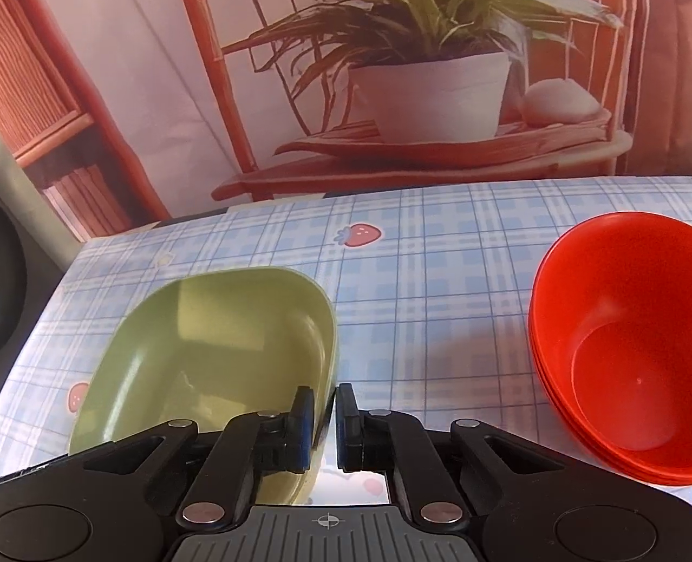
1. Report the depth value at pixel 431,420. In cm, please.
17.4 cm, roughly.
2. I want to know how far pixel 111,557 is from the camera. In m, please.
Somewhere near 0.039 m.
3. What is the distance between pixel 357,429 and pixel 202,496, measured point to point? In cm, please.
Around 4.9 cm, point to point.
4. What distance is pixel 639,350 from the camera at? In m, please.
About 0.155 m.
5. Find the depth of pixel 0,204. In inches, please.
Around 34.7 in.
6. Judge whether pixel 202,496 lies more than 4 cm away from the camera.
Yep.
